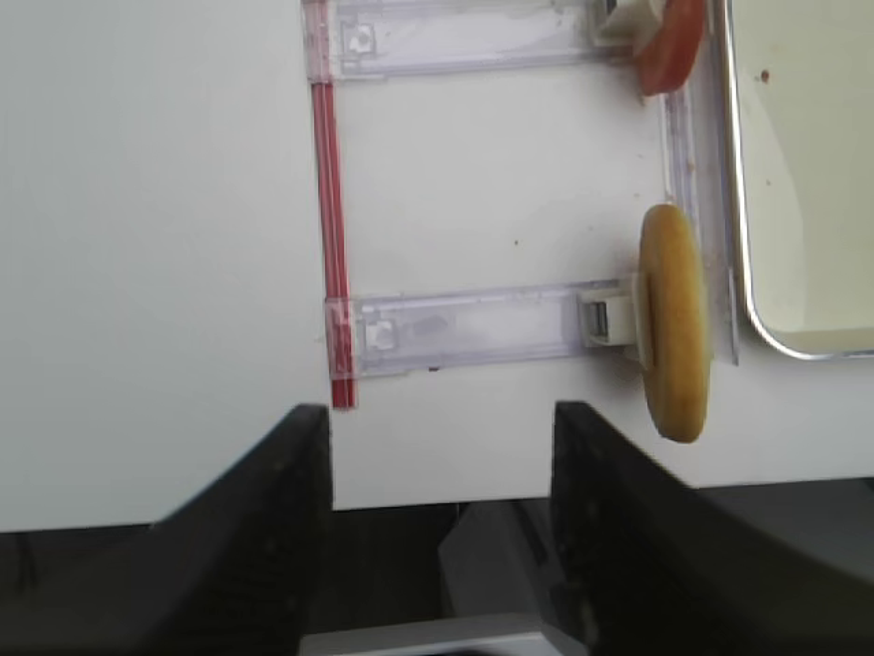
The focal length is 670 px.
Which way is the tomato slice from the fingertips, left or right, and how far?
Answer: 0.094 m to the right
Which one, up or down in the camera frame, makes the tool point straight at the tomato slice?
Answer: Up
How far forward until the jaws are level with the tomato slice?
Answer: 0.188 m
